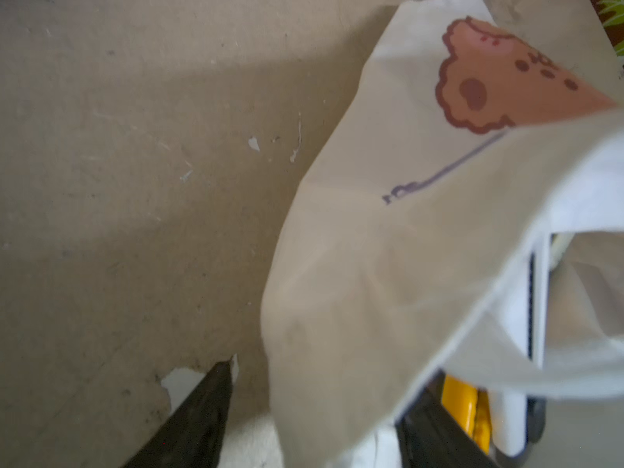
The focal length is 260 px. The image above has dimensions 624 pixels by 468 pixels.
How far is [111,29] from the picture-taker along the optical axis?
12.5 cm

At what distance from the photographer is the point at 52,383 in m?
0.10

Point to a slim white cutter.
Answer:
[518,325]

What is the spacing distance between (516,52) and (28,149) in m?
0.23

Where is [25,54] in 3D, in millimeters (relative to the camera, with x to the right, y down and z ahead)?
(-122, -72, 111)

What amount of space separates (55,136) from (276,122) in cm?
9.7

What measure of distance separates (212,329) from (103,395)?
43mm

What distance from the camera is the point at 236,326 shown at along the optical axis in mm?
120

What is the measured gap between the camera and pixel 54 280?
10.2 centimetres

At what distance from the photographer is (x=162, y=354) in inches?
4.29

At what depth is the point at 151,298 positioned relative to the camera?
111 mm

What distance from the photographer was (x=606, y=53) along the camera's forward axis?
0.31m

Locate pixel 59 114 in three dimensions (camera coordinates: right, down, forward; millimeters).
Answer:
(-108, -48, 112)

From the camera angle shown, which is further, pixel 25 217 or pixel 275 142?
pixel 275 142

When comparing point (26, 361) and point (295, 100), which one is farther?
point (295, 100)

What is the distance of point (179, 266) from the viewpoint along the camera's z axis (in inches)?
4.60

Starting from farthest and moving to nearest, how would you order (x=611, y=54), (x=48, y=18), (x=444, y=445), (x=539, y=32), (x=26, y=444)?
(x=611, y=54), (x=539, y=32), (x=48, y=18), (x=26, y=444), (x=444, y=445)
